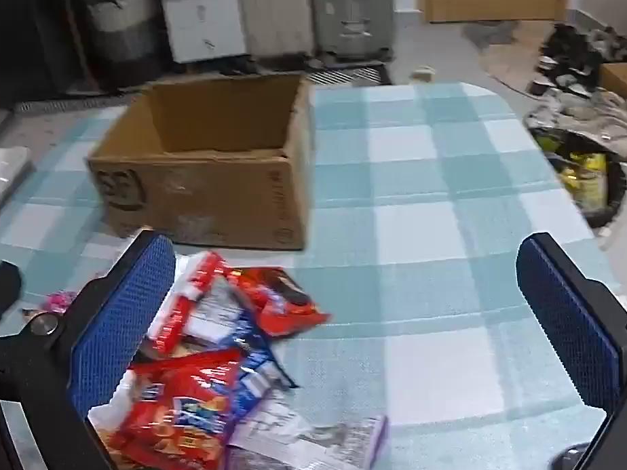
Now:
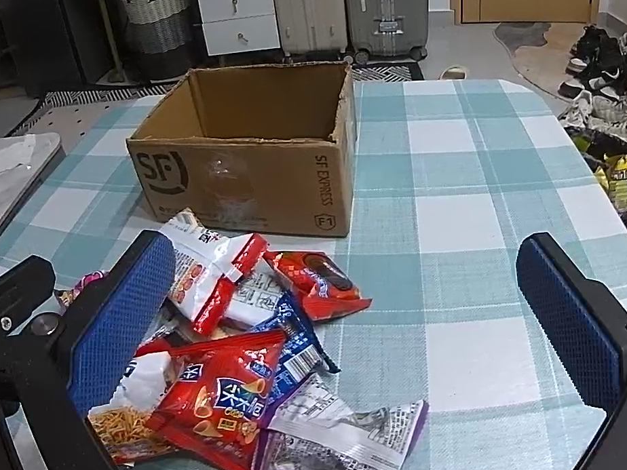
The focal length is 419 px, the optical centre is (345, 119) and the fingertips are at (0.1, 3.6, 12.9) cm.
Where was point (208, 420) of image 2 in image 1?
[169, 438]
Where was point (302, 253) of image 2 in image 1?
[259, 269]
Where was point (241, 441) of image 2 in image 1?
[204, 458]
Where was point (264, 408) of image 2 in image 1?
[224, 425]
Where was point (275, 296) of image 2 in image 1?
[233, 312]
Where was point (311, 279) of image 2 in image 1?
[267, 295]
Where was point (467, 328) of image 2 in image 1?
[429, 340]
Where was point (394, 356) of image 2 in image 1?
[354, 370]
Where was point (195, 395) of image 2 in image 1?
[154, 414]
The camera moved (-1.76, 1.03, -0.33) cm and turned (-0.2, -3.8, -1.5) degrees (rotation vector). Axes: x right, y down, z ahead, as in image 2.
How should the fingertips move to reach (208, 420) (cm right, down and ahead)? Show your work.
Same point in image 1: (169, 438)
Lens distortion: too large to triangulate
Depth by eye ≈ 19.2 cm
Right of the camera ≈ -8.1 cm
Down from the camera ≈ 17.9 cm
From the fingertips = (right, down, depth) − fingertips = (-8.1, 17.9, 19.2) − (0.1, 3.6, 12.9) = (-8.2, 14.3, 6.3) cm
Between the fingers? no
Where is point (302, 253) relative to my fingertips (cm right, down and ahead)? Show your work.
Same point in image 1: (259, 269)
Lens distortion: too large to triangulate
Depth by eye ≈ 34.3 cm
Right of the camera ≈ -3.7 cm
Down from the camera ≈ 11.5 cm
From the fingertips = (right, down, depth) − fingertips = (-3.7, 11.5, 34.3) − (0.1, 3.6, 12.9) = (-3.8, 7.9, 21.4) cm
Between the fingers? no
